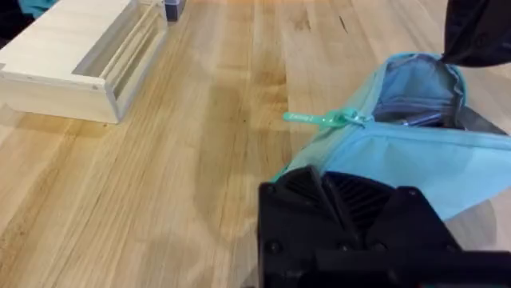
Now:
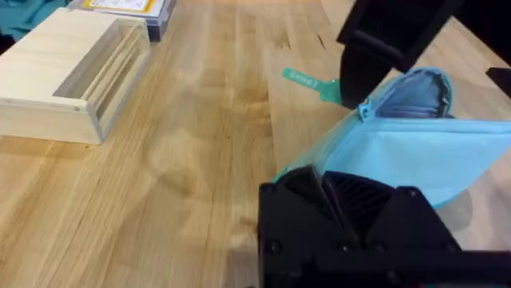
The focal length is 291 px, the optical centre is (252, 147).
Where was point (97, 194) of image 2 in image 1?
[115, 172]
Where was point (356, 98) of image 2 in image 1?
moved
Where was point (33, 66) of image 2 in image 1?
[52, 43]
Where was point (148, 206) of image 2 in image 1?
[163, 186]
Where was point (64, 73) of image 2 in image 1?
[83, 51]
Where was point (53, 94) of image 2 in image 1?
[72, 72]
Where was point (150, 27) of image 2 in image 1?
[168, 6]
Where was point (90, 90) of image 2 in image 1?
[108, 68]
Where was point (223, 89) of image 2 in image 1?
[240, 71]
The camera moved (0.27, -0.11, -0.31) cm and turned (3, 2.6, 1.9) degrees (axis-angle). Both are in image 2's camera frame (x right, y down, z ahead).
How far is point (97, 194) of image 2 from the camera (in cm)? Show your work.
In image 1: (115, 172)
Lens distortion: small
Without the rotation = (115, 172) rotated by (-3, -2.6, -1.9) degrees = (99, 193)
Disparity in x = 99 − 97 = 2 px, too small to triangulate
Depth ≈ 26.1 cm
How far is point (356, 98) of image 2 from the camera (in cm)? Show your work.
In image 1: it moved, so can't triangulate
Depth ≈ 20.0 cm
